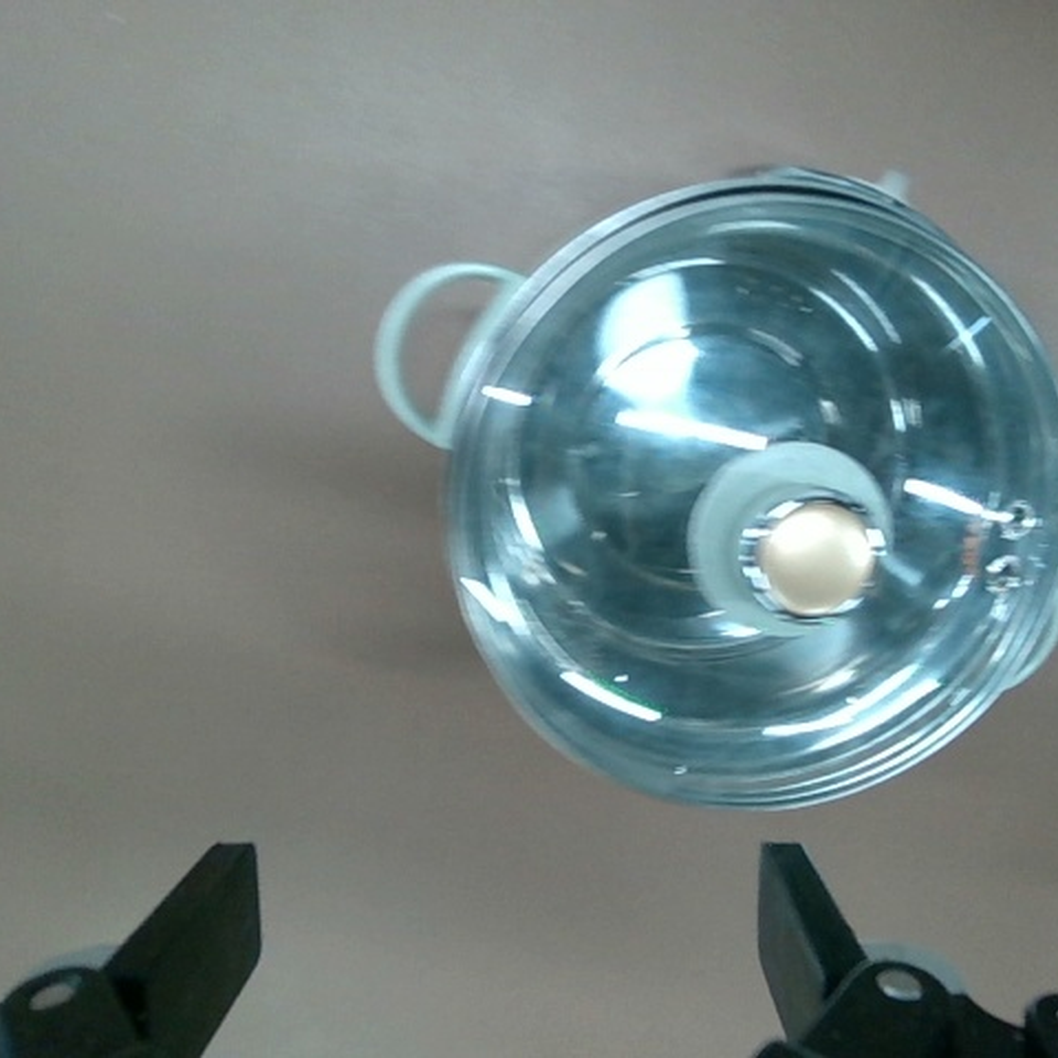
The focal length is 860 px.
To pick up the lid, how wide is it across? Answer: 244 millimeters
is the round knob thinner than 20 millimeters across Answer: No
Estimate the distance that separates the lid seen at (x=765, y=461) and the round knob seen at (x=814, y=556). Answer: 41 millimeters
